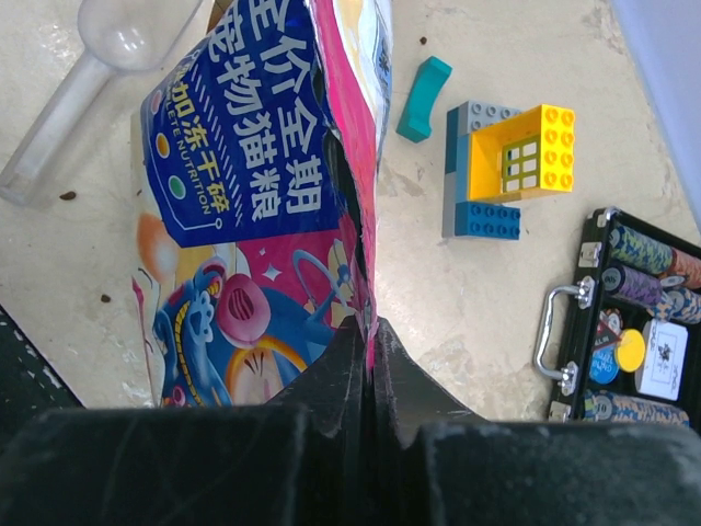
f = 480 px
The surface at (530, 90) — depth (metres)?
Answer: 0.52m
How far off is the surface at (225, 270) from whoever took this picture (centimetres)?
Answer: 20cm
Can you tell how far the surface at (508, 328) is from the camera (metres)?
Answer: 0.51m
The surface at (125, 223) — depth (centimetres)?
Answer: 37cm
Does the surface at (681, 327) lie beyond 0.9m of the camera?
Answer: no
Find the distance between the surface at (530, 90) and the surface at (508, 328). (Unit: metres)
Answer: 0.26m
